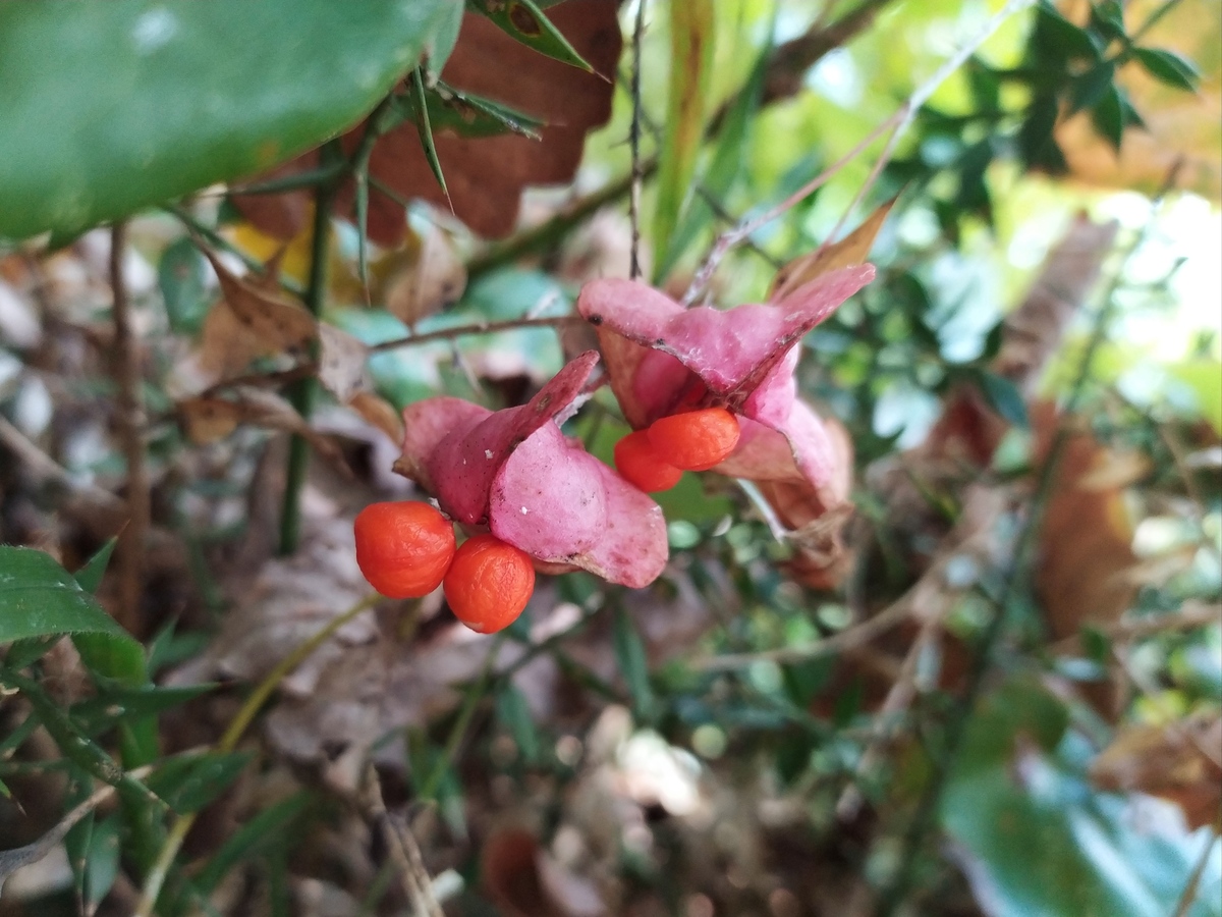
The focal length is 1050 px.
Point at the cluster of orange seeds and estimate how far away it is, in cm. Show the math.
Position in the image: (438, 561)
Opposite edges: (353, 526), (528, 600)
Span in pixels = √((528 - 353)² + (600 - 526)²) = 190 px
Real span ≈ 1.2 cm
Depth = focal length · real span / span in pixels = 1050 · 1.2 / 190 = 6.6 cm
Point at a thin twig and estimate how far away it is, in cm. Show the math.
Position in the image: (128, 439)
Opposite edges: (121, 222), (135, 634)
Span in pixels = √((135 - 121)² + (634 - 222)²) = 412 px
Real span ≈ 4.2 cm
Depth = focal length · real span / span in pixels = 1050 · 4.2 / 412 = 10.7 cm
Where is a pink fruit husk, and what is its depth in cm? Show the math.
Position in the image: (726, 372)
Opposite edges: (579, 295), (843, 450)
Span in pixels = √((843 - 579)² + (450 - 295)²) = 306 px
Real span ≈ 2.1 cm
Depth = focal length · real span / span in pixels = 1050 · 2.1 / 306 = 7.2 cm
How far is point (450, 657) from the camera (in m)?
0.12
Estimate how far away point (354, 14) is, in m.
0.06
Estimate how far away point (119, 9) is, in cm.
5.3
